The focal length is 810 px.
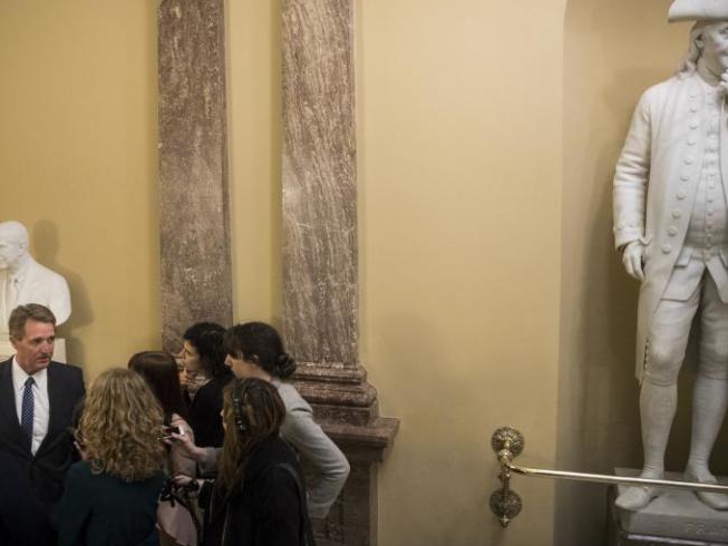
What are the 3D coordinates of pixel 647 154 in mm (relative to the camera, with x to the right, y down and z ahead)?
(1263, -531, 3696)

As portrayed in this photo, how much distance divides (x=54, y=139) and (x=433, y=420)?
2681mm

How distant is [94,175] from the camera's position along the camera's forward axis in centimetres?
457

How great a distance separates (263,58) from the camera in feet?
13.6

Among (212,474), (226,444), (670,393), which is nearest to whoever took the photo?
(226,444)

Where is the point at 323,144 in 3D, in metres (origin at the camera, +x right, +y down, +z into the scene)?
(-0.20, -0.63, 3.99)

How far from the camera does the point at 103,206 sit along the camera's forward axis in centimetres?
458

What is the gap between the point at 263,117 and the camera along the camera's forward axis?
4175mm

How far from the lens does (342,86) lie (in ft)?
13.0

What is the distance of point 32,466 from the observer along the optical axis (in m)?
3.43

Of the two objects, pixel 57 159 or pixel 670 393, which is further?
pixel 57 159

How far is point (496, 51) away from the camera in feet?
12.7

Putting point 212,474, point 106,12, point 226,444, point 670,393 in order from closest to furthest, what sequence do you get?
point 226,444, point 212,474, point 670,393, point 106,12

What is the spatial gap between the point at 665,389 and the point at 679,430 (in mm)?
826

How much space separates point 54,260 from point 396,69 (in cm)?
230

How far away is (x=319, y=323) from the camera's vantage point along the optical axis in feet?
13.3

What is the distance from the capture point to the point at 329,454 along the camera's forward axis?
9.39ft

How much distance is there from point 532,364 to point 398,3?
6.13ft

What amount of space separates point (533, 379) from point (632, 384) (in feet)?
2.36

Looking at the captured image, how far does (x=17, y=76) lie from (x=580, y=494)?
13.0ft

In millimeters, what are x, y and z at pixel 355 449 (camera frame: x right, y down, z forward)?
(-45, 868, 3968)

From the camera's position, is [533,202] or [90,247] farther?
[90,247]
